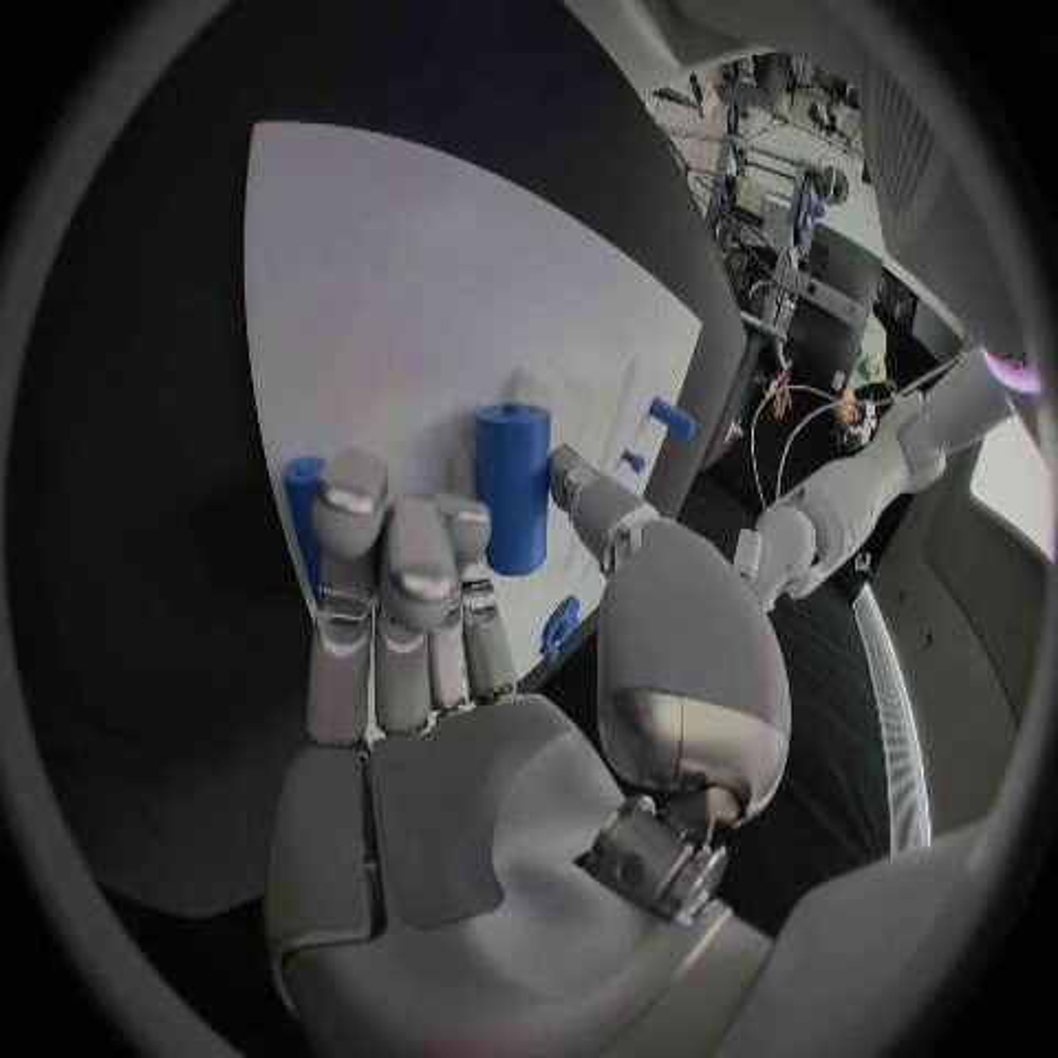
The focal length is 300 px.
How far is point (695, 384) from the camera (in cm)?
35.5
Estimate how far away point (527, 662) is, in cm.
36.1
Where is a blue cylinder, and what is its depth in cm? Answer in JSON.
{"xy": [512, 441], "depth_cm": 12.1}
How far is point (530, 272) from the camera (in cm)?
11.1
